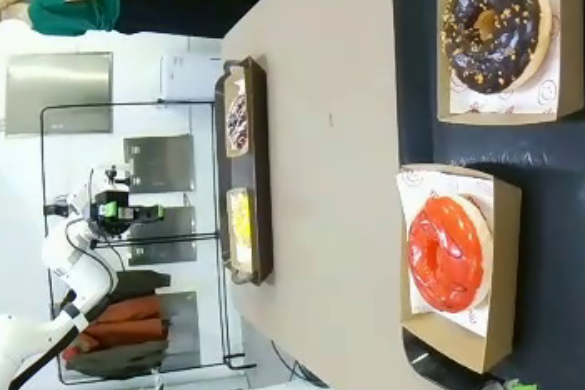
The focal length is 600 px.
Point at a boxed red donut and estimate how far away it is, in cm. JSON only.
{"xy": [459, 212], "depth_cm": 44.2}
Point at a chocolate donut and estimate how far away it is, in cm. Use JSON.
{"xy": [495, 19], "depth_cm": 38.1}
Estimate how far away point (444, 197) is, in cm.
45.9
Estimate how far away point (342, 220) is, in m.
0.729
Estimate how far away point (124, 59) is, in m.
4.341
